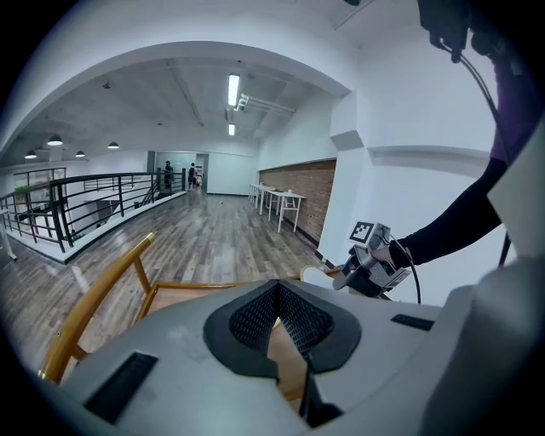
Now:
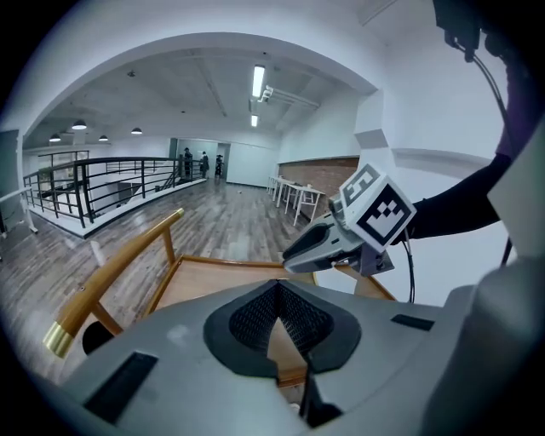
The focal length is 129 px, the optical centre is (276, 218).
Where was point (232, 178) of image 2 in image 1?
[212, 188]
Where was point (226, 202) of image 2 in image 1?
[207, 214]
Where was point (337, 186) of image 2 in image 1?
[317, 189]
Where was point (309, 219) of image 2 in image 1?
[293, 224]
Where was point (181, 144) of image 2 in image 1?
[159, 157]
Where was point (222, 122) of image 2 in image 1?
[200, 132]
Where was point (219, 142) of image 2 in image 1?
[197, 153]
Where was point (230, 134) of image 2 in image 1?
[208, 144]
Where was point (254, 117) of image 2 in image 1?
[231, 126]
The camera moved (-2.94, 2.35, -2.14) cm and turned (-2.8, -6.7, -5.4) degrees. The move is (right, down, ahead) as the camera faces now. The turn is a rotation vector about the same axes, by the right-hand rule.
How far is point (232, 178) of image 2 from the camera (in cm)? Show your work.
Same point in image 1: (212, 188)
Lens distortion: small
With the camera's turn undone = (212, 188) rotated by (2.8, 6.7, 5.4) degrees = (232, 178)
Disparity in x = 232 − 232 = 0 px, too small to triangulate
Depth by eye ≈ 540.2 cm
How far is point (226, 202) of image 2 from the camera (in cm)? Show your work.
Same point in image 1: (207, 214)
Lens distortion: small
With the camera's turn undone = (207, 214) rotated by (2.8, 6.7, 5.4) degrees = (226, 203)
Disparity in y = 203 − 202 = 1 px, too small to triangulate
Depth by eye ≈ 318.6 cm
